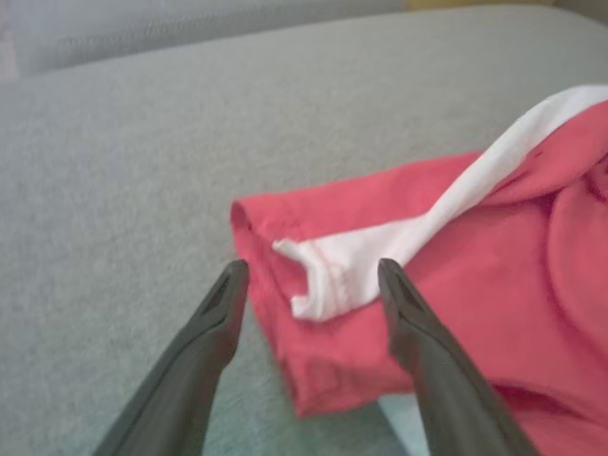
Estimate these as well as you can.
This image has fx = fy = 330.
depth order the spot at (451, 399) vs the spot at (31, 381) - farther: The spot at (31, 381)
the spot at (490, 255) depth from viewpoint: 14.3 cm
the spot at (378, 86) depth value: 23.4 cm
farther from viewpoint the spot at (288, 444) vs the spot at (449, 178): The spot at (449, 178)
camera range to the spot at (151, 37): 37.6 cm
